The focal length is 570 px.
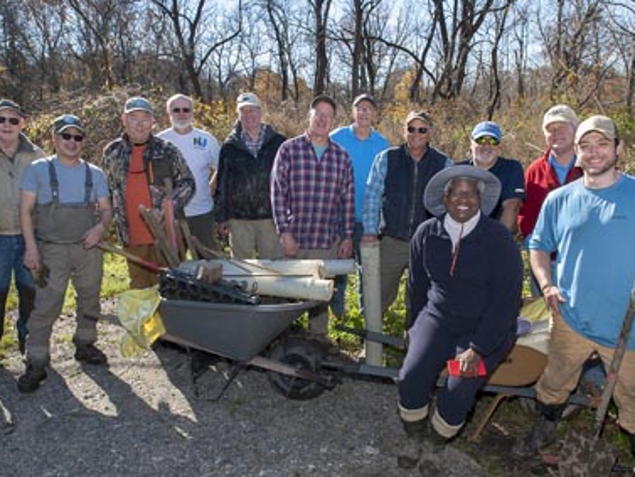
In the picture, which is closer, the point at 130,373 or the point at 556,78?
the point at 130,373

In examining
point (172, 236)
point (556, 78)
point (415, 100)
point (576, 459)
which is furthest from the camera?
point (415, 100)

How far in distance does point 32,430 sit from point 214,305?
1.57 metres

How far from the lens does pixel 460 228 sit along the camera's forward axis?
330cm

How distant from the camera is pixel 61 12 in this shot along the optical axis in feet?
96.6

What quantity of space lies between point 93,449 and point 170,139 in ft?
9.03

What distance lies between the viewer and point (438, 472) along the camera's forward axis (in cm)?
324

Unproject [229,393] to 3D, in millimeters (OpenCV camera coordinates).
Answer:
(-670, 1192, 4287)

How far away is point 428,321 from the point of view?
11.0 feet

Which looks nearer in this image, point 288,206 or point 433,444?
point 433,444

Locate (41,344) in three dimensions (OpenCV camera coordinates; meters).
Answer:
(-2.09, 0.81, 4.28)

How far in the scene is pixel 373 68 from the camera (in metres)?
25.3

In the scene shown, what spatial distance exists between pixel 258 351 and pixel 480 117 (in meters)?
13.1

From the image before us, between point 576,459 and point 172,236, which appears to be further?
point 172,236

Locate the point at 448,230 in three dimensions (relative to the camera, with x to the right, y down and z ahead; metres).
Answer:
(0.77, -0.05, 3.34)

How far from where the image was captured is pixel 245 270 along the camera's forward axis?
13.5 feet

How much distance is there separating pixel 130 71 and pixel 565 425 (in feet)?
102

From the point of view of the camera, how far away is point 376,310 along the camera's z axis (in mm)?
4470

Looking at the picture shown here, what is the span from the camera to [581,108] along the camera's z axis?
12468 millimetres

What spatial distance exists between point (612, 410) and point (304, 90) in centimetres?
3557

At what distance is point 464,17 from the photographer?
20436 millimetres

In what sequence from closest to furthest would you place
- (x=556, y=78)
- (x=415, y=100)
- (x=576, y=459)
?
1. (x=576, y=459)
2. (x=556, y=78)
3. (x=415, y=100)

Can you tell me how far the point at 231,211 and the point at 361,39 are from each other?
1879cm
